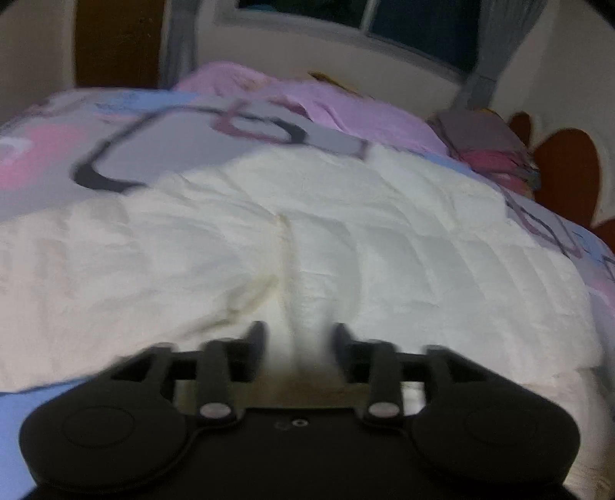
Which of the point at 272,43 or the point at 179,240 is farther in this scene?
the point at 272,43

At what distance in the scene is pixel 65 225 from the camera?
0.19 meters

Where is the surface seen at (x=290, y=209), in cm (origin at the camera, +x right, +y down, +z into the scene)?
(-1.0, -4.6, 25.4)

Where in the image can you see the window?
(384, 19)

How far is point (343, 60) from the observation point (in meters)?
1.42

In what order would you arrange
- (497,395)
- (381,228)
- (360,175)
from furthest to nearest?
1. (360,175)
2. (381,228)
3. (497,395)

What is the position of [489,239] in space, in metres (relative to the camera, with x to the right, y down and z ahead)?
(0.238, -0.028, 0.309)

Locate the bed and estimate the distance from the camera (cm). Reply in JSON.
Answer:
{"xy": [126, 153], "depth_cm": 28.6}

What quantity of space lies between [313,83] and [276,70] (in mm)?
1047

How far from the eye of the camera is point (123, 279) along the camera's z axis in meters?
0.17

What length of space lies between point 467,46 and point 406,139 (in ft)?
4.88

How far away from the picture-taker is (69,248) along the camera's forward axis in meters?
0.18

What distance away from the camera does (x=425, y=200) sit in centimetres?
31.1

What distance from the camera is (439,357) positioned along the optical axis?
0.287 feet

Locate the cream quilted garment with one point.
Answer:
[308,238]

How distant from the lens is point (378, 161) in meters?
0.33

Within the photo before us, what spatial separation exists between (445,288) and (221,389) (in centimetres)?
21.7

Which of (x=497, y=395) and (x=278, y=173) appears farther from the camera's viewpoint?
(x=278, y=173)

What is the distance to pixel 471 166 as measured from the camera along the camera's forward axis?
1.13 metres

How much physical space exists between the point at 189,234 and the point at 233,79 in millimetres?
891
